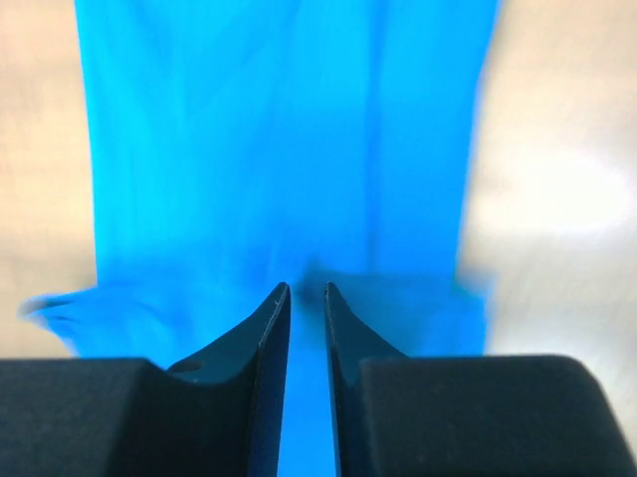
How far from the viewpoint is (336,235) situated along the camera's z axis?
17.4cm

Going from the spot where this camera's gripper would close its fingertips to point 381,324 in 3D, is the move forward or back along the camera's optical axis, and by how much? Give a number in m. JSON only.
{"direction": "forward", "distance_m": 0.024}

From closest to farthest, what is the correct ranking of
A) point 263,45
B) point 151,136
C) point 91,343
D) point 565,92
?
point 565,92, point 263,45, point 151,136, point 91,343

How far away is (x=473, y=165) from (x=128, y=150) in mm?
166

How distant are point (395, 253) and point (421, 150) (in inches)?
1.76

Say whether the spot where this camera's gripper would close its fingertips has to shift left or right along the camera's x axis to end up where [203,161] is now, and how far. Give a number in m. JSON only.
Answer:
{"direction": "left", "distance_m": 0.050}

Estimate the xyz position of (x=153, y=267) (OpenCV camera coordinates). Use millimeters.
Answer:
(-87, 14, 202)

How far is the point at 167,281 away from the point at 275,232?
0.219 feet

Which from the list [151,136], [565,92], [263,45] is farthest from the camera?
[151,136]

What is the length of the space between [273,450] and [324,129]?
125 mm

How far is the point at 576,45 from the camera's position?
14.7 cm

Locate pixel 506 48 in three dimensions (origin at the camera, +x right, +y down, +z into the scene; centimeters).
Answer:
(7.4, -7.7, 15.4)

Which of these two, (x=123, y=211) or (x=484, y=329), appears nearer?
(x=484, y=329)

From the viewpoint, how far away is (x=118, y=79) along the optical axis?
19.2cm

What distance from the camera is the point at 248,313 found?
0.192m

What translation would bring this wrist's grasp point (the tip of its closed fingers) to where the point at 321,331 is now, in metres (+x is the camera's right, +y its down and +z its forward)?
(0.006, 0.023, 0.033)

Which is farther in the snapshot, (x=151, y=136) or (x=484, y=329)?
(x=151, y=136)

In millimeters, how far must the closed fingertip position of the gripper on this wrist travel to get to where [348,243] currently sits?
35

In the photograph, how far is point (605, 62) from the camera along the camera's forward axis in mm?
145

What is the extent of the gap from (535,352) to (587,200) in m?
0.066

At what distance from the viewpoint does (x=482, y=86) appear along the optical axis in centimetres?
15.8

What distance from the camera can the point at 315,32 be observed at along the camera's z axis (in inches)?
6.44

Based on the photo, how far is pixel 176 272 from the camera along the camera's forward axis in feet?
0.654

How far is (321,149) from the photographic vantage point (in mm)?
170

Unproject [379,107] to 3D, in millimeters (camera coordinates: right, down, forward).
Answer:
(24, -55, 161)

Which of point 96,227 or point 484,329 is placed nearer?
point 484,329

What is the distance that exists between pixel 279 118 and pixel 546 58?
0.111m
